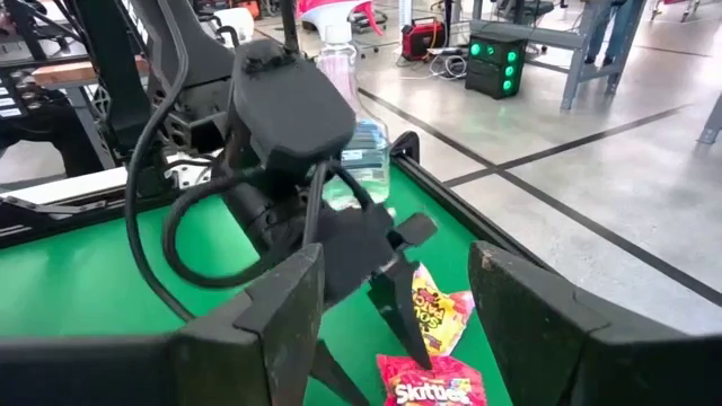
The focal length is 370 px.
Operator: Is the camera more than 200 centimetres away from pixel <392, 51>? Write 1 for yes and 0 for no.
Robot: 1
Operator: From this vantage point, how far off is the yellow packet @ <443, 310>? In centimetres, please. No need to be exact. Don't use digits.
Robot: Thirty-three centimetres
Operator: How far off is pixel <535, 95> from whoever took this picture? In centimetres, please. No need to be exact. Don't use digits.
Robot: Three hundred twenty centimetres
Operator: From where this photo was taken, how far away is pixel <469, 123>? In centimetres, please. No need to be exact. Don't use digits.
Robot: Two hundred eighty-one centimetres
Operator: Which one is closer up, pixel <668, 211> or pixel <360, 148>?
Robot: Pixel <360, 148>
Operator: please estimate depth for pixel <593, 72>
In centimetres, please. No need to be exact. Don't use digits.
Robot: Two hundred ninety-three centimetres
Operator: How far is pixel <577, 35> from me, looking through this camera? In centimetres, please. No need to be exact. Don't use digits.
Robot: Two hundred sixty-nine centimetres
Operator: Estimate the real-world distance between the yellow packet @ <443, 310> and pixel <535, 95>. In centimetres, please. No need to be exact. Don't use digits.
Robot: Three hundred thirty-seven centimetres
